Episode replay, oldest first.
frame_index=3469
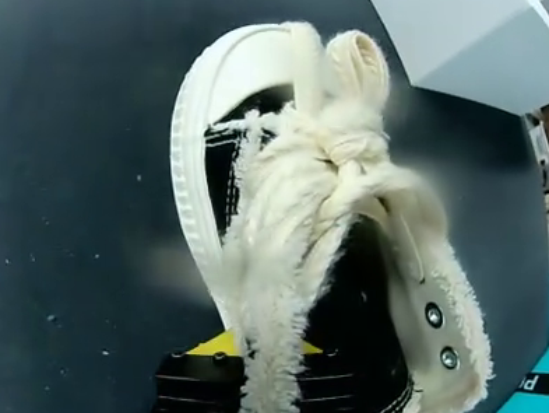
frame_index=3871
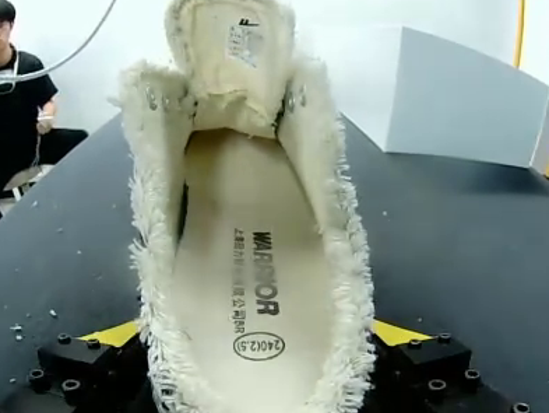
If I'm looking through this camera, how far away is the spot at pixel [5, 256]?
Roughly 14.1 cm.
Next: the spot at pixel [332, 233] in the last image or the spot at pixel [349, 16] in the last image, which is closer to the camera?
The spot at pixel [332, 233] in the last image is nearer.
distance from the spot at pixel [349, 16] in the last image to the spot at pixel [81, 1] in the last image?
That's roughly 133.4 cm.
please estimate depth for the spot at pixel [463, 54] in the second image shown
Depth: 24.9 cm.
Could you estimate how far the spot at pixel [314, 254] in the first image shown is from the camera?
It's roughly 8.3 cm from the lens.
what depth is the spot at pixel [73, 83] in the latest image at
About 125.9 cm from the camera.
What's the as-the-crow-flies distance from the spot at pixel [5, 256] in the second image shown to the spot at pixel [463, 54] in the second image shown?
Looks like 46.2 cm.
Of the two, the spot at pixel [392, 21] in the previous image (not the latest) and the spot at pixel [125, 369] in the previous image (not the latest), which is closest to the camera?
The spot at pixel [125, 369] in the previous image (not the latest) is closest.
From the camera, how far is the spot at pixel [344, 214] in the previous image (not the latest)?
8.6 cm, roughly.
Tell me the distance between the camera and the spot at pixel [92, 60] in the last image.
That's 121.3 cm.
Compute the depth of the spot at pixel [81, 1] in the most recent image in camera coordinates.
About 101.0 cm from the camera.
